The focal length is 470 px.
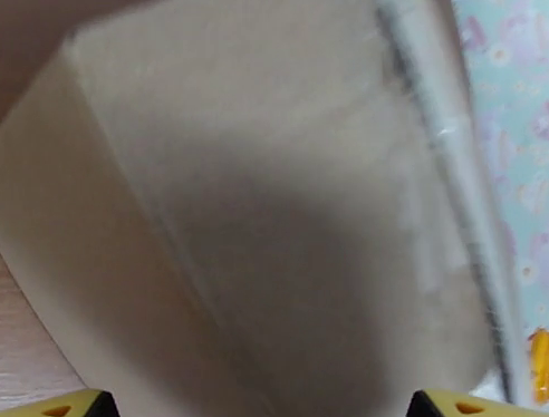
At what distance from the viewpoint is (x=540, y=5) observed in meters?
0.569

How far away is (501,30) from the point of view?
2.040ft

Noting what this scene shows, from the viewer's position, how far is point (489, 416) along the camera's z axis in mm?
73

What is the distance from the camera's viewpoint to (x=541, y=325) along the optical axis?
22.95 inches

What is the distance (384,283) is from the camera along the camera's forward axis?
0.103 m

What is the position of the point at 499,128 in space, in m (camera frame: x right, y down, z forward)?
(0.337, -0.114, 0.638)

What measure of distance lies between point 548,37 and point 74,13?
63.7 cm

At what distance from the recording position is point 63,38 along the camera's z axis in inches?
8.62

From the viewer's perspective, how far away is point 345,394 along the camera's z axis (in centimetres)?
9.9

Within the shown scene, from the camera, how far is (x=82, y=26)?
0.226 meters

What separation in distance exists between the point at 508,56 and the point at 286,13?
0.652 metres

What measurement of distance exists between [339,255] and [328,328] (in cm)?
1.5

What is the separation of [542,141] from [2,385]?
26.73 inches

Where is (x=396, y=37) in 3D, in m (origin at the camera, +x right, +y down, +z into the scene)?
(0.033, -0.046, 0.118)

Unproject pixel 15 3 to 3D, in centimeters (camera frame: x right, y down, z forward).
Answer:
(-13.5, -10.4, 19.9)

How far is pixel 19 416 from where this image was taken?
0.073 metres
